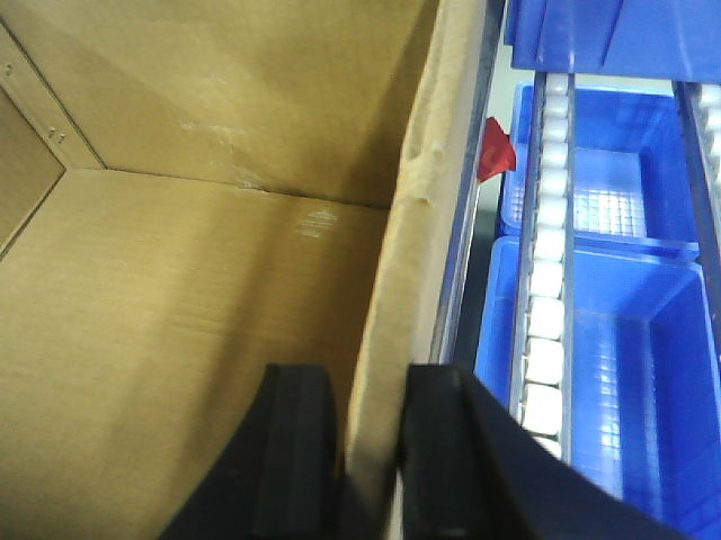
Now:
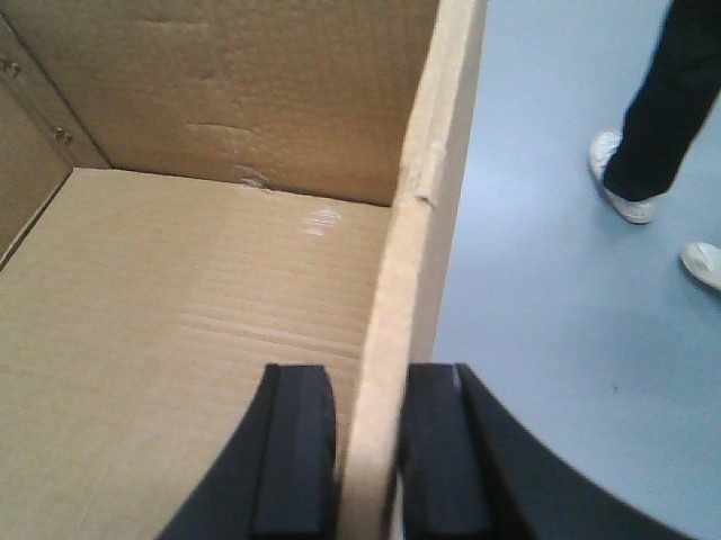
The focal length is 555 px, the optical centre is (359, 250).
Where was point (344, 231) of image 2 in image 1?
[340, 234]
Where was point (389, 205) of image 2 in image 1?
[386, 207]
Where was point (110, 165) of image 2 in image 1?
[104, 166]
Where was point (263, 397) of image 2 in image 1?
on the gripper
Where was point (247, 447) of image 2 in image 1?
on the gripper
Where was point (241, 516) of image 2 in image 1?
on the gripper
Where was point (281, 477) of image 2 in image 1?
on the gripper
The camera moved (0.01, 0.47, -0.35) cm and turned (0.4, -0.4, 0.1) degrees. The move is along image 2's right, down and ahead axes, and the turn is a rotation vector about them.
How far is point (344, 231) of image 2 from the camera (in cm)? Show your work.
Same point in image 1: (340, 234)
Lens distortion: small
Corrected for the turn = (340, 234) rotated by (-0.4, 0.4, -0.1) degrees = (344, 238)
Shift in y = 238 - 231 = 7 px, too small to triangulate
Estimated depth ≈ 35.7 cm
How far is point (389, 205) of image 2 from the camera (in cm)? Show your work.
Same point in image 1: (386, 207)
Lens distortion: small
Corrected for the turn = (386, 207) rotated by (-0.4, 0.4, -0.1) degrees = (390, 211)
Shift in y = 211 - 205 = 6 px, too small to triangulate
Estimated depth ≈ 36.8 cm
